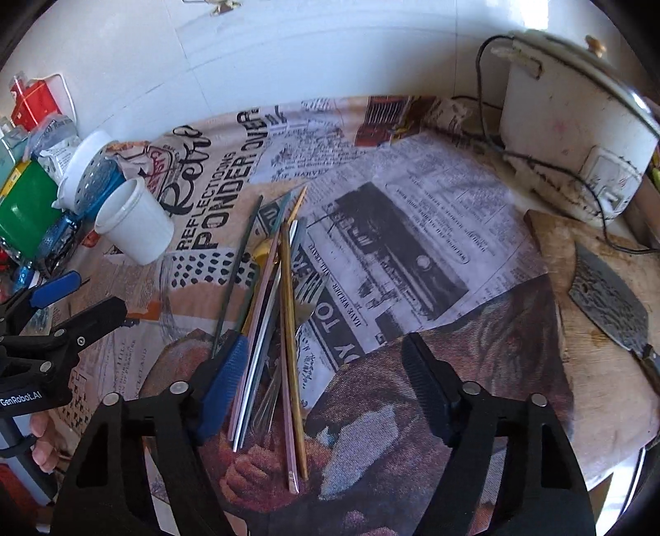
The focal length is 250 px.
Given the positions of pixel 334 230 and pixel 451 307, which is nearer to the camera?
pixel 451 307

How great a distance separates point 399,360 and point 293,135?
384mm

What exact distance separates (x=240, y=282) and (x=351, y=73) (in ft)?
1.186

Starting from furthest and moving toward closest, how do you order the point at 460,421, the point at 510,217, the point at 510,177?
the point at 510,177 → the point at 510,217 → the point at 460,421

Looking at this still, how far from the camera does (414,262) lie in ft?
0.763

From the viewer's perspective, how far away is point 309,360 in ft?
0.666

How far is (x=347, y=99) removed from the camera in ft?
1.108

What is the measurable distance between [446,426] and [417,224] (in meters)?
0.221

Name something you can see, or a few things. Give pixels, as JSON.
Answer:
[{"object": "cleaver", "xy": [611, 297]}, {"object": "white rice cooker", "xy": [573, 139]}, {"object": "green box", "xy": [25, 210]}]

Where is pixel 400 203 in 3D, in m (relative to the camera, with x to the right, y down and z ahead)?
(0.087, -0.078, 0.271)

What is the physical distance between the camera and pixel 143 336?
0.240m

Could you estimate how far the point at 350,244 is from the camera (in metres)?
0.252

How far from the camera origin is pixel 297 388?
188 millimetres

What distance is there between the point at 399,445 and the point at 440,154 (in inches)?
14.07

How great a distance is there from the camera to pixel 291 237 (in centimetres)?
26.8

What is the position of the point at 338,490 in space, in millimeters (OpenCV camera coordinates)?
(12, 169, 143)

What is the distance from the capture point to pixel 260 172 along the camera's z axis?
347 millimetres

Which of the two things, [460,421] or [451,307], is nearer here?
[460,421]
